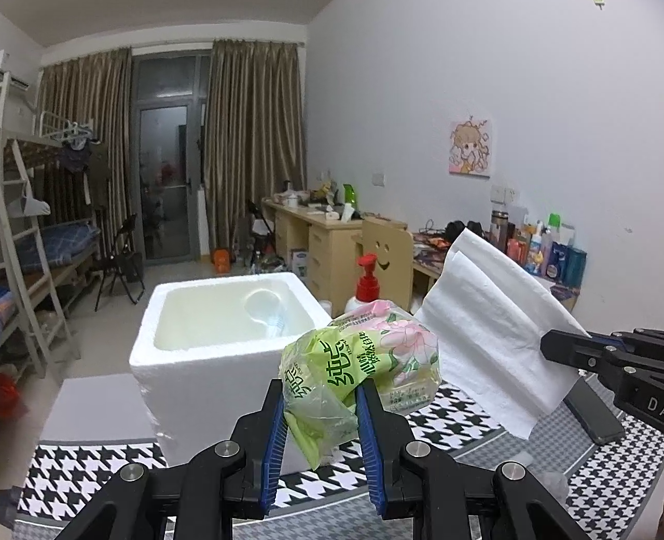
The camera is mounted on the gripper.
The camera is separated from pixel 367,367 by 11.6 cm.
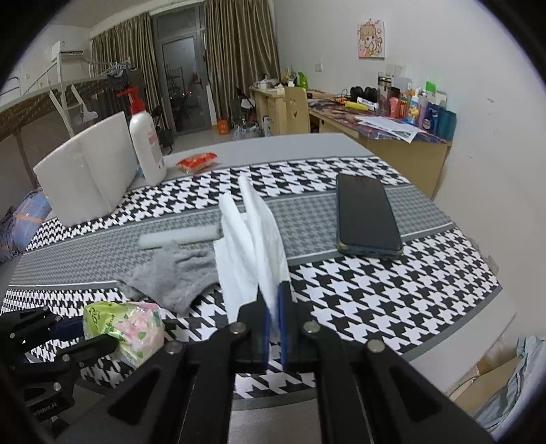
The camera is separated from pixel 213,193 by 31.3 cm.
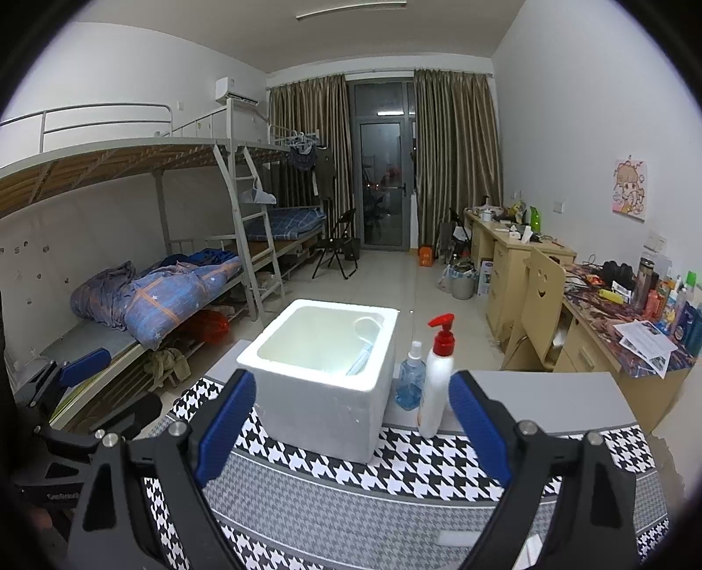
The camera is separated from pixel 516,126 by 216.3 cm.
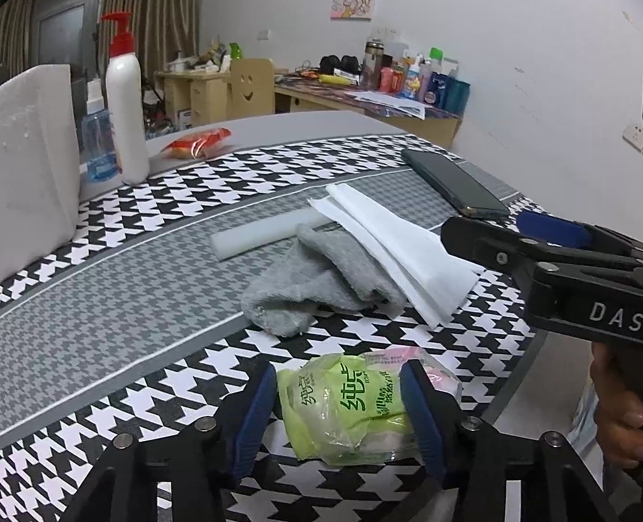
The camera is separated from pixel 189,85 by 193.7 cm.
